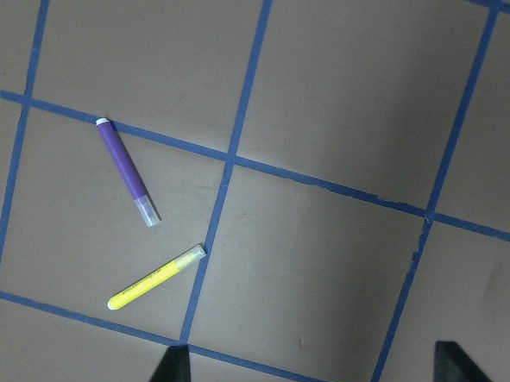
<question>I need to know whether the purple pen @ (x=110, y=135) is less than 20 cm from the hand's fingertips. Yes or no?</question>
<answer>no</answer>
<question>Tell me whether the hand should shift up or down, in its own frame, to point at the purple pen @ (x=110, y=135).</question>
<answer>up</answer>
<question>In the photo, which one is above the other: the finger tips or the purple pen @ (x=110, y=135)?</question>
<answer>the purple pen @ (x=110, y=135)</answer>
